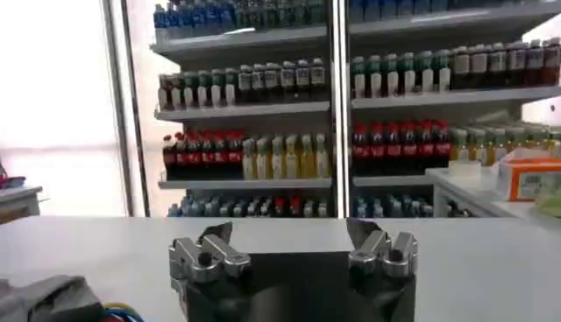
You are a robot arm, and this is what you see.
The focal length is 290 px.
Operator: I need to know which of the surface at (288, 68) and the surface at (127, 141) is farther from the camera.
Robot: the surface at (127, 141)
Operator: How much more depth does the surface at (40, 159) have than the surface at (415, 181)?
Robot: around 1.12 meters
Operator: What's the depth to the surface at (134, 198)?
Robot: around 2.28 meters
Operator: At what distance from the camera does the surface at (13, 148) appear?
Robot: around 2.43 meters
Operator: How distant is the surface at (134, 198) from the surface at (470, 166)?
Robot: around 2.24 meters
